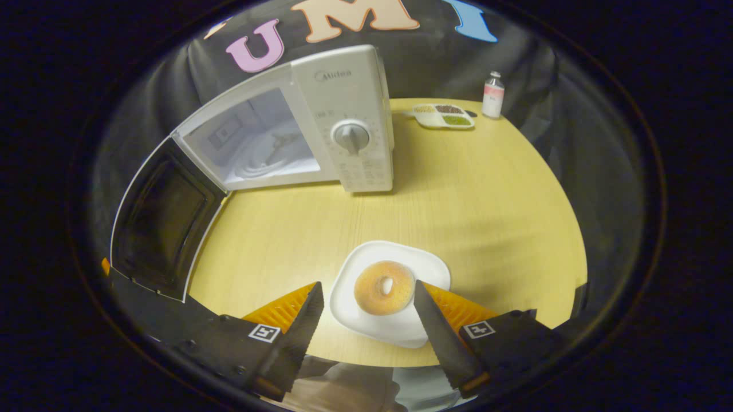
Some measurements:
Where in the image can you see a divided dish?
(444, 115)

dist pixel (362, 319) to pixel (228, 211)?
They're about 41.1 cm apart.

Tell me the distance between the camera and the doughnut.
About 20.2 cm from the camera.

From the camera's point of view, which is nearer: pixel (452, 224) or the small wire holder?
I can't see the small wire holder here.

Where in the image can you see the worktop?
(487, 217)

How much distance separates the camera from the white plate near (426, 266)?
Looks like 21.5 cm.

